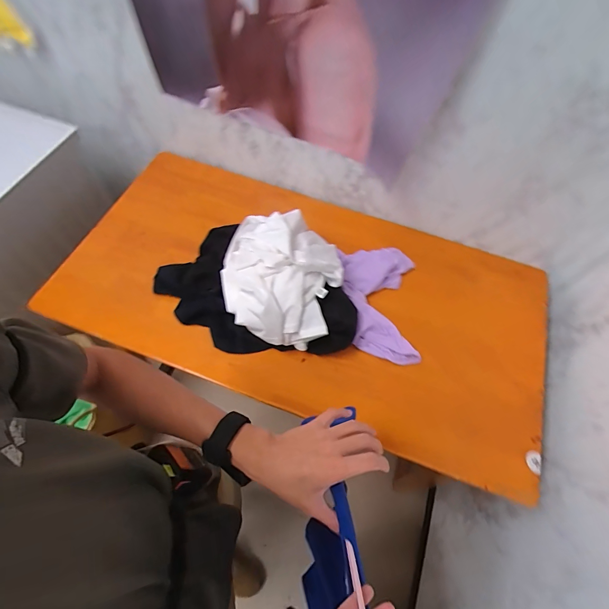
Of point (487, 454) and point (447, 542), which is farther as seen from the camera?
point (447, 542)

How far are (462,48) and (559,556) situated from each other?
959 mm

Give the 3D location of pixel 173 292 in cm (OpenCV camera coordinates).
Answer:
(-31.2, -2.8, 81.4)

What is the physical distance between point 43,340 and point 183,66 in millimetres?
832

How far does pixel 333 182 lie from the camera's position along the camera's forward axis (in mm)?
935

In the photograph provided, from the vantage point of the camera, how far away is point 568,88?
0.585 m

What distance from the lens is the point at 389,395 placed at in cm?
75.9

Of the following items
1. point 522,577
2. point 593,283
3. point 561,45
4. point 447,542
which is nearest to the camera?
point 561,45

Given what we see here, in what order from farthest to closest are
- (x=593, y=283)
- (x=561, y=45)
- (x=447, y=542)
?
1. (x=447, y=542)
2. (x=593, y=283)
3. (x=561, y=45)

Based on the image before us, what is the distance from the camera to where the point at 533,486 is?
671 millimetres

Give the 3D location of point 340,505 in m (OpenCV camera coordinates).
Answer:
(0.038, 0.211, 0.360)

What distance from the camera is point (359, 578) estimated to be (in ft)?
1.085

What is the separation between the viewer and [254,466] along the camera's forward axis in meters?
0.376

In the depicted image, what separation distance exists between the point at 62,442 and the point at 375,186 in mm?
823

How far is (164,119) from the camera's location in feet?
3.027

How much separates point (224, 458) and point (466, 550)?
37.16 inches

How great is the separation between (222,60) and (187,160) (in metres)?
0.334

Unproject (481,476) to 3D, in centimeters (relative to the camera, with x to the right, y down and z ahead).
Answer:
(35.3, 34.3, 68.3)

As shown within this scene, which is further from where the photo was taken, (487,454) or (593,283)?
(593,283)

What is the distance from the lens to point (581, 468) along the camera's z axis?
0.679 metres

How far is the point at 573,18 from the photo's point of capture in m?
0.511

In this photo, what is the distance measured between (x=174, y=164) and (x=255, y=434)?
89.2 cm

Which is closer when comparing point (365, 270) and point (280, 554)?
point (365, 270)
